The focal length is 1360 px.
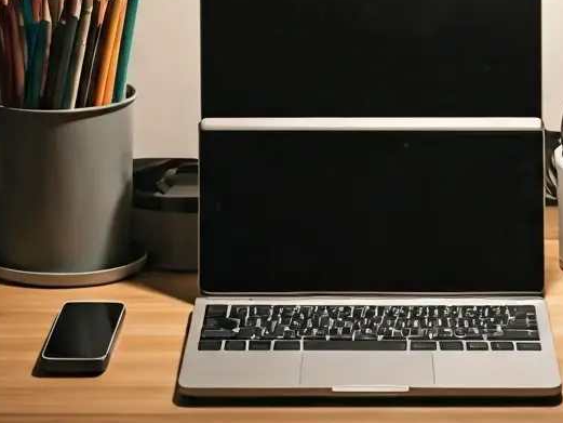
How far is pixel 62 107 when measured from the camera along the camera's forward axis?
143cm

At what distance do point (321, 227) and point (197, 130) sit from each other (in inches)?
12.7

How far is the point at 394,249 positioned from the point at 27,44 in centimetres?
44

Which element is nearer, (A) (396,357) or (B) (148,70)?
(A) (396,357)

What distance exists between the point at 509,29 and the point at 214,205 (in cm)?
36

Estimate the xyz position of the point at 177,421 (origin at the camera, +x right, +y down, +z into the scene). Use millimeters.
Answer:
(-87, 176, 1171)

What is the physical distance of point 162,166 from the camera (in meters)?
1.61

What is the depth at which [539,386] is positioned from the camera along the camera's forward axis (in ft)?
3.88

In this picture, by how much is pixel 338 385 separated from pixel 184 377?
137 millimetres

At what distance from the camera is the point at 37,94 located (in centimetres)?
144

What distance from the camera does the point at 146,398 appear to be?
1218 mm

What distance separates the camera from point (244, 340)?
1.30 m

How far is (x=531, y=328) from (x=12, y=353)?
0.50 m

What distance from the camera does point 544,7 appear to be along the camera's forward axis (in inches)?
62.2

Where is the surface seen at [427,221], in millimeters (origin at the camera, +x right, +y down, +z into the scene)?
(151, 10, 1402)

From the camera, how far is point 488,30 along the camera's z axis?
1411 millimetres

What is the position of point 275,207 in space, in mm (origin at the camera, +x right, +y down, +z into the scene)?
(-6, -5, 1412)

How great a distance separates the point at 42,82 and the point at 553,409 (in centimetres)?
63

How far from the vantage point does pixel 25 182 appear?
145 centimetres
